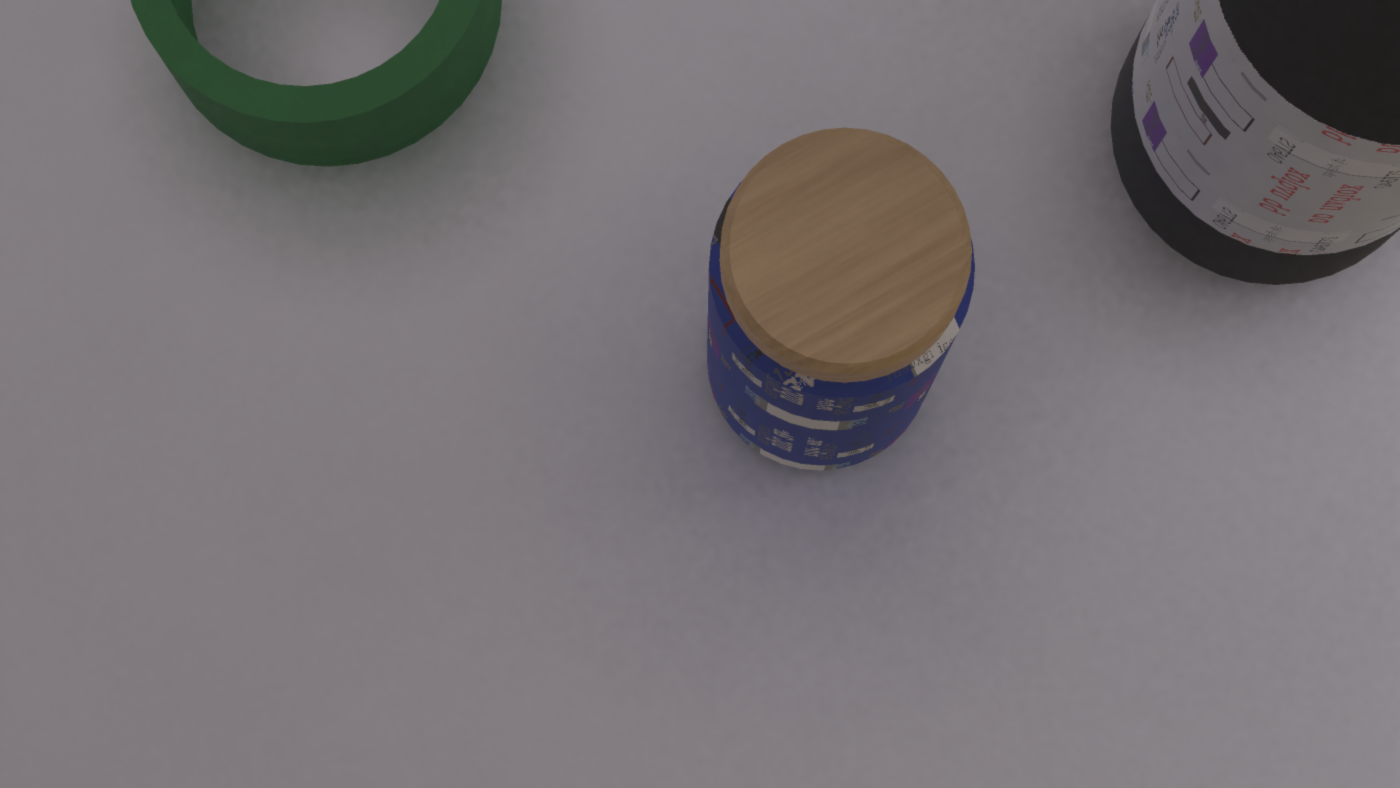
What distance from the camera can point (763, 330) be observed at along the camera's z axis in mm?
627

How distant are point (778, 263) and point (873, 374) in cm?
3.2

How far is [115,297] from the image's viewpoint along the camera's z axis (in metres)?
0.780

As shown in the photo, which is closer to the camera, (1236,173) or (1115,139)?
(1236,173)

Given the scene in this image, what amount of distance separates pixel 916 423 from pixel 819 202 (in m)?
0.155

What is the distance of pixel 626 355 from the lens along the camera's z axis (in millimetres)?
777

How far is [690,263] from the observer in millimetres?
781

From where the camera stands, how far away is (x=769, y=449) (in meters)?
0.751

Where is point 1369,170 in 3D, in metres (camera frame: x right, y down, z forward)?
(0.152, -0.051, 0.651)

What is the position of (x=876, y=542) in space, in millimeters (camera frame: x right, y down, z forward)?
(47, 40, 769)

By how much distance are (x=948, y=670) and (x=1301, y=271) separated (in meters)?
0.142

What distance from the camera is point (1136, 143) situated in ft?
2.473

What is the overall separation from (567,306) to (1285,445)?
7.76 inches

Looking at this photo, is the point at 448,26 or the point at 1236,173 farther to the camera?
the point at 448,26

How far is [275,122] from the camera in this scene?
2.428 feet

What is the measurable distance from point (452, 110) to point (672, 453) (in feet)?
0.367

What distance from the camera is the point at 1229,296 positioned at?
78.0 centimetres

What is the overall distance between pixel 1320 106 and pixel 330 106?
10.16 inches

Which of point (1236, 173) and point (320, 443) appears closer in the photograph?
point (1236, 173)

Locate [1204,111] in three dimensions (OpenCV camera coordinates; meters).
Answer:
(0.119, -0.067, 0.679)

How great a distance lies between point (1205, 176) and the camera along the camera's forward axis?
2.336 ft
